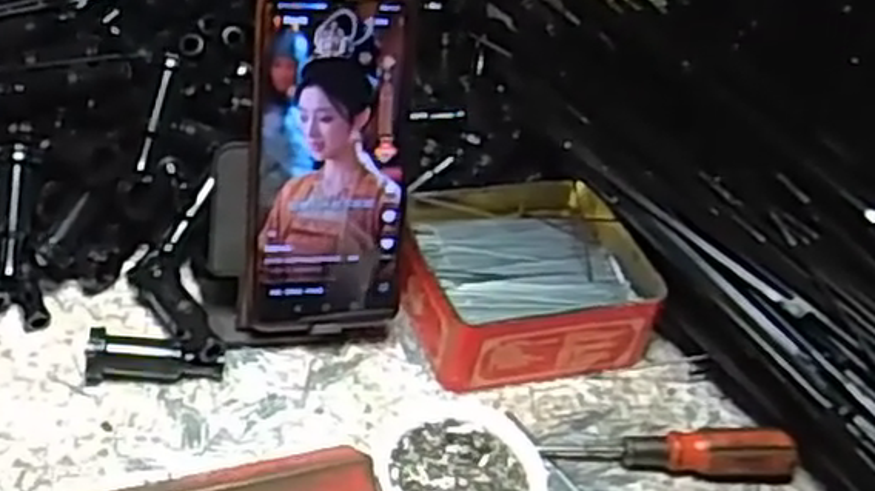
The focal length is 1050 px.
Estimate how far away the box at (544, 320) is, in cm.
56.8
